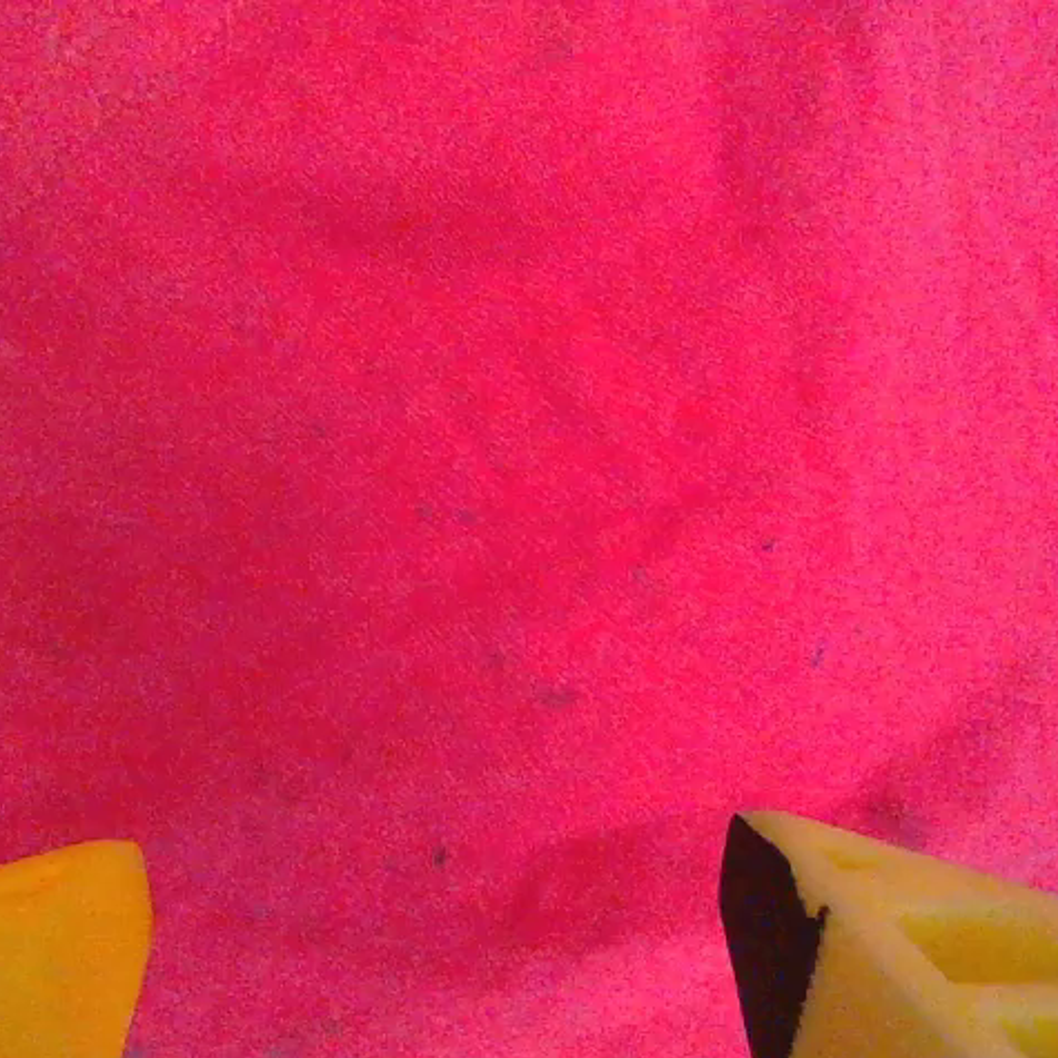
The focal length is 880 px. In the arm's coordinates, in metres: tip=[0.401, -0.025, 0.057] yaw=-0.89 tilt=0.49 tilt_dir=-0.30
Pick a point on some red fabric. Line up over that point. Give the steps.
Red fabric: at (390, 462)
Spot straight below the gripper: (320, 720)
Gap right in the image ≈ 0.012 m
Gap up in the image ≈ 0.039 m
Image right, in the arm's axes = (cos(yaw), sin(yaw)) = (cos(-0.89), sin(-0.89)) = (0.629, -0.777)
Image up, in the arm's axes = (-sin(yaw), cos(yaw)) = (0.777, 0.629)
Move = gap right × image right + gap up × image up = 0.012 × (0.629, -0.777) + 0.039 × (0.777, 0.629) = (0.038, 0.015) m
Goal = tip + move = (0.401, -0.025) + (0.038, 0.015) = (0.439, -0.010) m
Length of the move = √(0.038² + 0.015²) = 0.041 m
Lined up before moving (within 0.02 m)? 0.041 ≥ 0.02, so no
